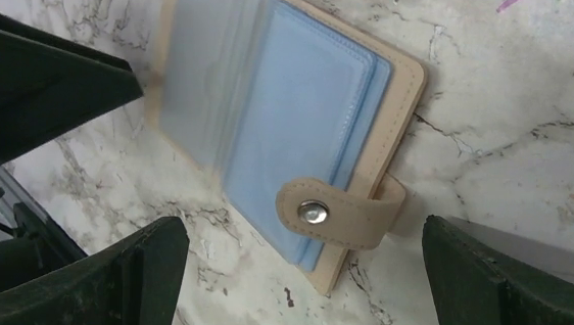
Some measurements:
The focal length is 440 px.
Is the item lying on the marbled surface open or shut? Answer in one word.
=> Open
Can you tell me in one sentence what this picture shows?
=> A tan holder with light blue panels, clear plastic sleeves and a small strap with a metal snap lies on a white marbled surface, with dark gripper parts around the edges.
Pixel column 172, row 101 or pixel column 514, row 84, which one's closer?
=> Pixel column 514, row 84.
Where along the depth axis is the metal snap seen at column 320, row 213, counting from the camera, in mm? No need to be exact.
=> 141 millimetres.
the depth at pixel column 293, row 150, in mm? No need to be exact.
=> 195 millimetres.
